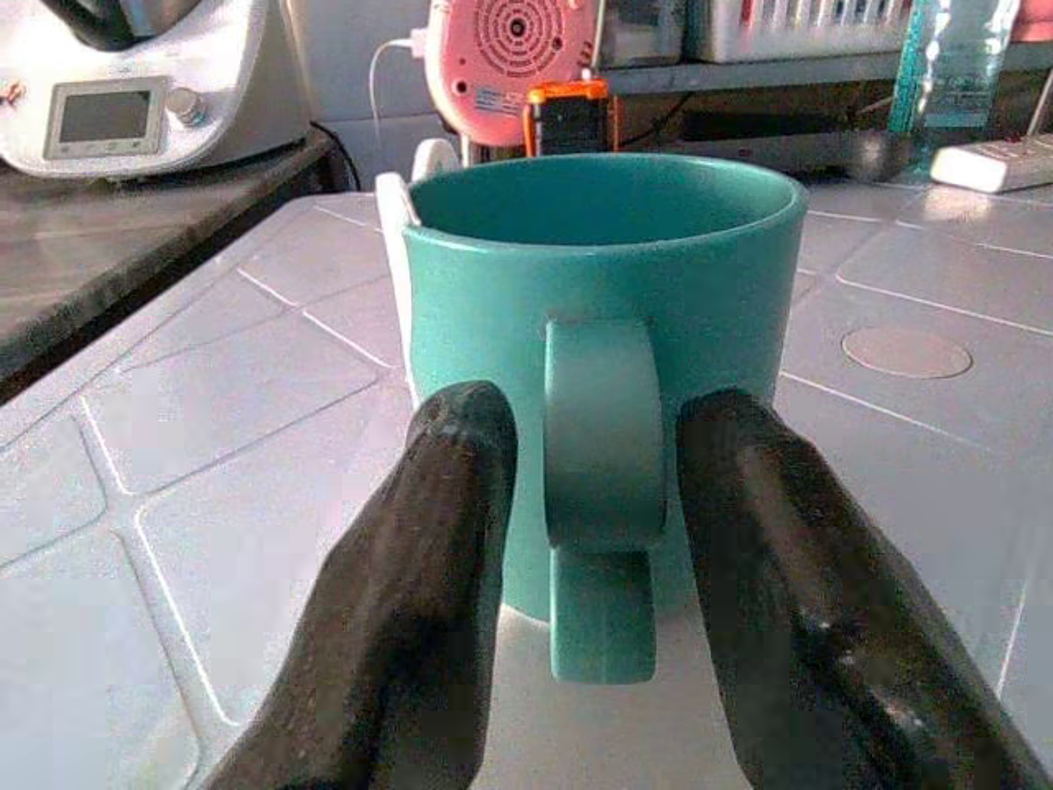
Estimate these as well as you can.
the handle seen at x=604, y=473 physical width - 0.015 m
